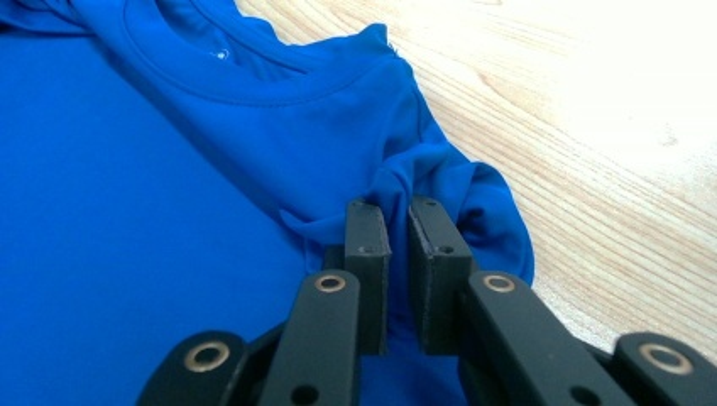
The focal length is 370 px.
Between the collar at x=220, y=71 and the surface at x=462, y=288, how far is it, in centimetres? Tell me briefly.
Straight-line distance, the surface at x=462, y=288 to the collar at x=220, y=71: 13.8 centimetres.
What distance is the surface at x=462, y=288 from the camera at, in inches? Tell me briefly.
Seen from the camera, the surface at x=462, y=288 lies at a depth of 2.9 inches.
